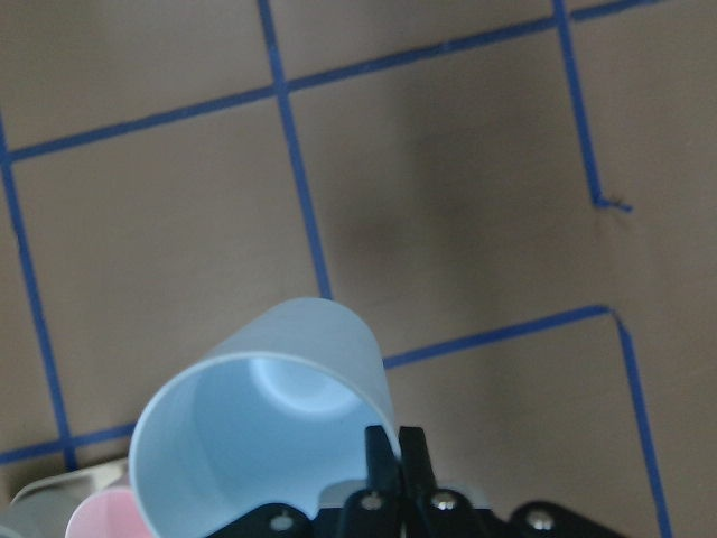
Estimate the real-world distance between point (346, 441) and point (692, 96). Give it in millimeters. 428mm
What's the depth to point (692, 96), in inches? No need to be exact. 17in
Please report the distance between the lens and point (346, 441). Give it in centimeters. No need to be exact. 20cm
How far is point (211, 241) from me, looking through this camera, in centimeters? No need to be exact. 43cm
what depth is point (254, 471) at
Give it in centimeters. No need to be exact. 18cm
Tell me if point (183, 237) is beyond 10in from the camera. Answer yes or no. yes
